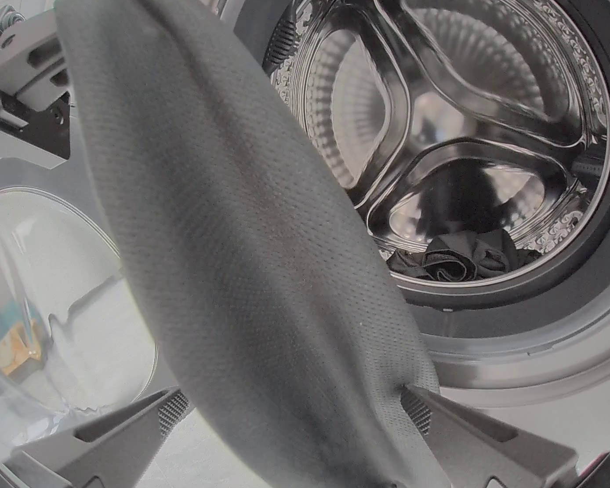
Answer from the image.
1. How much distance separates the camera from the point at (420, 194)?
0.400 meters
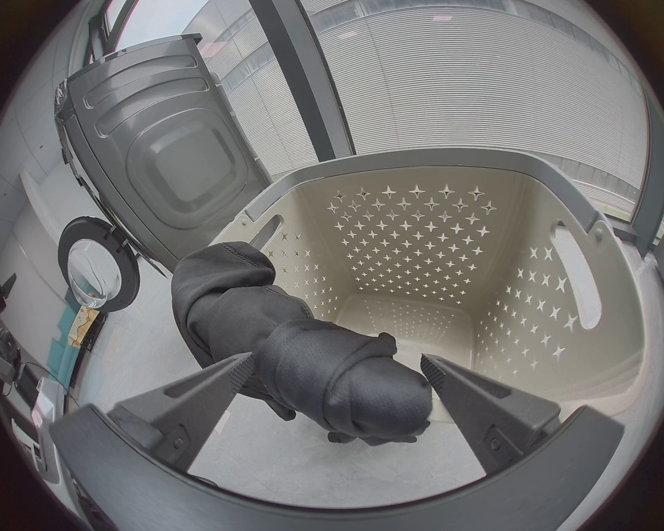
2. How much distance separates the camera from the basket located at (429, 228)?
0.264 meters
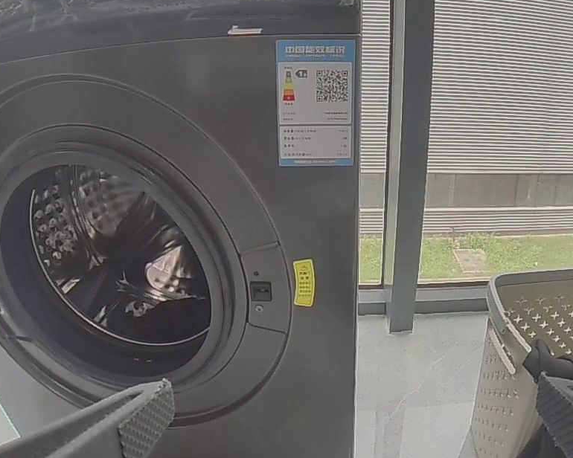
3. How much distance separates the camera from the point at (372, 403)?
0.821 meters
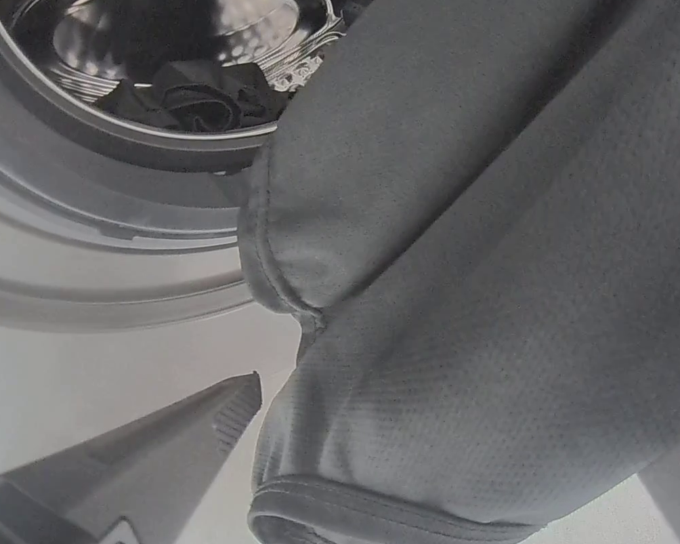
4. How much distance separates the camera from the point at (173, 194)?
0.188 meters
